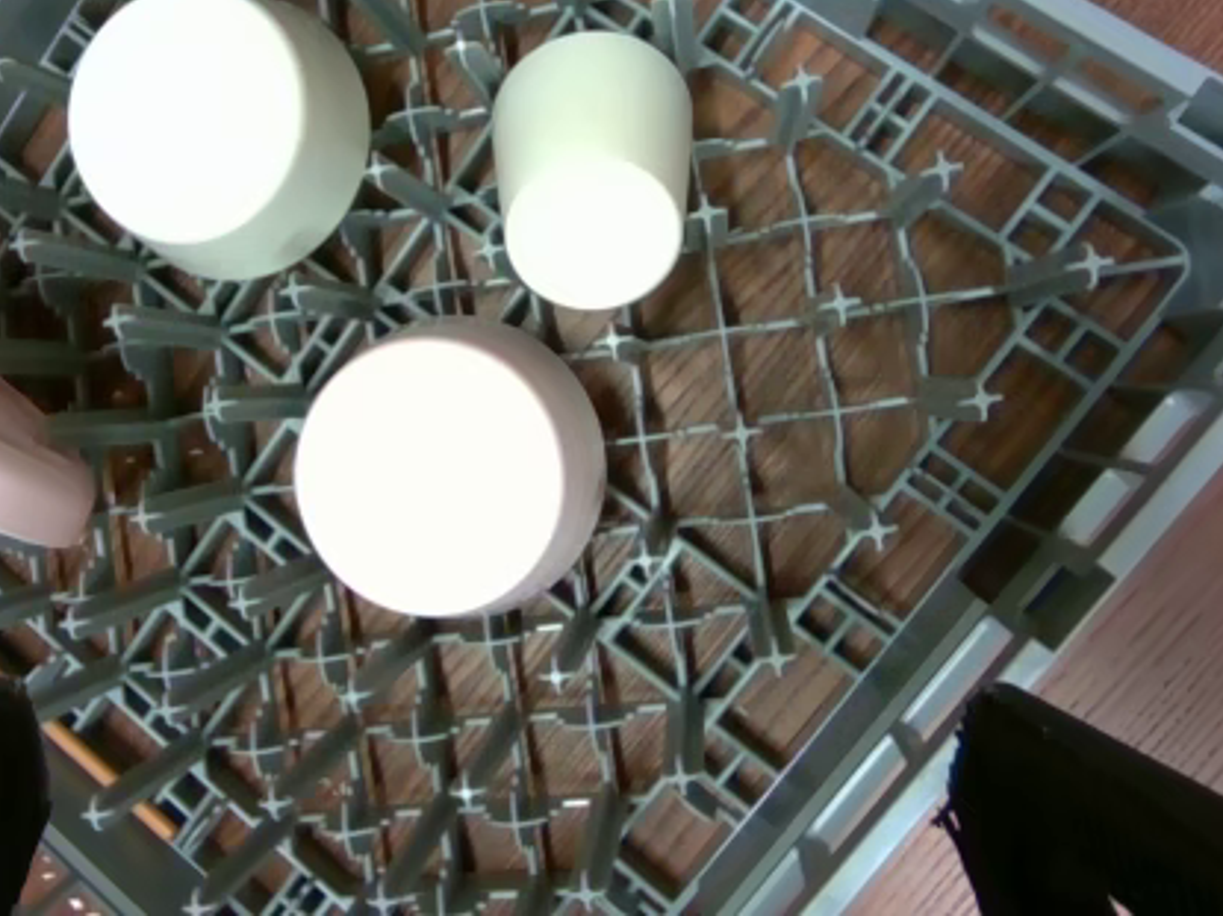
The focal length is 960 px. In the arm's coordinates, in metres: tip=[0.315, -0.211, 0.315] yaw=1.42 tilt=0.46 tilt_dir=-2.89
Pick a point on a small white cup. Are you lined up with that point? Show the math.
Small white cup: at (219, 125)
Spot straight below the gripper: (641, 464)
Error right in the image ≈ -0.153 m
Error up in the image ≈ 0.128 m
Image right, in the arm's axes = (cos(yaw), sin(yaw)) = (cos(1.42), sin(1.42)) = (0.150, 0.989)
Image up, in the arm's axes = (-sin(yaw), cos(yaw)) = (-0.989, 0.150)
Move = error right × image right + error up × image up = -0.153 × (0.150, 0.989) + 0.128 × (-0.989, 0.150) = (-0.150, -0.132) m
Target = tip + move = (0.315, -0.211) + (-0.150, -0.132) = (0.165, -0.343) m
Length of the move = √((-0.150)² + (-0.132)²) = 0.200 m
Lined up (within 0.02 m)? 0.200 ≥ 0.02, so no
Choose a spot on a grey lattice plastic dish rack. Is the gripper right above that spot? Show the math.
Grey lattice plastic dish rack: at (440, 784)
Spot straight below the gripper: (641, 464)
Error right in the image ≈ -0.084 m
Error up in the image ≈ -0.140 m
Image right, in the arm's axes = (cos(yaw), sin(yaw)) = (cos(1.42), sin(1.42)) = (0.150, 0.989)
Image up, in the arm's axes = (-sin(yaw), cos(yaw)) = (-0.989, 0.150)
Move = error right × image right + error up × image up = -0.084 × (0.150, 0.989) + (-0.140) × (-0.989, 0.150) = (0.126, -0.104) m
Target = tip + move = (0.315, -0.211) + (0.126, -0.104) = (0.441, -0.315) m
Length of the move = √(0.126² + (-0.104)²) = 0.163 m
Lined up (within 0.02 m)? 0.163 ≥ 0.02, so no
